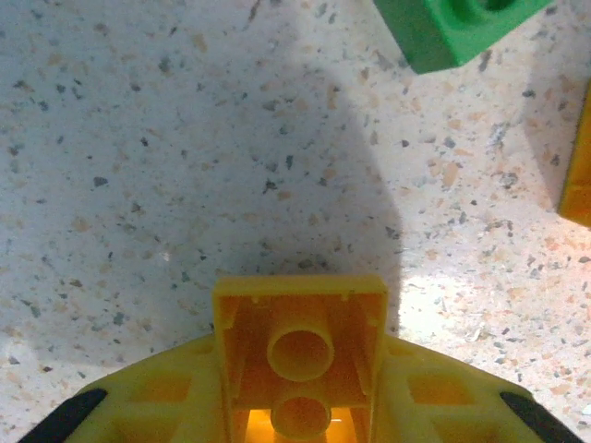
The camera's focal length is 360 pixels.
Need depth of pixel [283, 191] from the camera.
(a) 2 centimeters (b) 15 centimeters (c) 8 centimeters (d) 4 centimeters
(c) 8 centimeters
the camera and pixel [315, 329] more than 3 centimeters apart?
(a) No (b) Yes
(b) Yes
How far back from the lens is pixel [428, 359]?
(a) 2 centimeters (b) 3 centimeters (c) 7 centimeters (d) 16 centimeters
(c) 7 centimeters
please estimate depth for pixel [86, 289]
(a) 51 centimeters (b) 15 centimeters (c) 8 centimeters (d) 28 centimeters
(c) 8 centimeters
From this vantage point, how far off is pixel [199, 121]?
(a) 12 centimeters (b) 18 centimeters (c) 5 centimeters (d) 7 centimeters
(d) 7 centimeters
